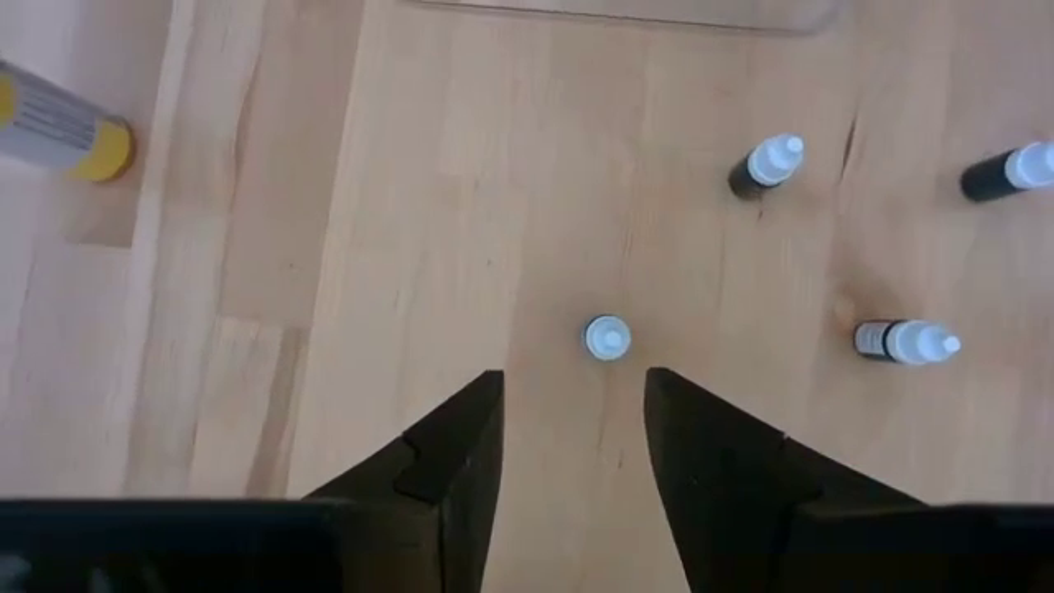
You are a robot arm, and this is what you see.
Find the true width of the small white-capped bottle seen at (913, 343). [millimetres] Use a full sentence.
The width of the small white-capped bottle seen at (913, 343) is 18 millimetres.

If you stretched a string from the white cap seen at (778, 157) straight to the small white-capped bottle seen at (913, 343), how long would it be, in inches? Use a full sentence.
The distance separating the white cap seen at (778, 157) and the small white-capped bottle seen at (913, 343) is roughly 3.7 inches.

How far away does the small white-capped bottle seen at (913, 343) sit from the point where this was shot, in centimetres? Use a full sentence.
In this image, the depth of the small white-capped bottle seen at (913, 343) is roughly 21.5 centimetres.

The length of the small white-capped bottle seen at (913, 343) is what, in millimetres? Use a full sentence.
The longest visible dimension of the small white-capped bottle seen at (913, 343) is 42 millimetres.

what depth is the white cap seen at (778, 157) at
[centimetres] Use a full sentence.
The white cap seen at (778, 157) appears at a camera distance of 21.5 centimetres.

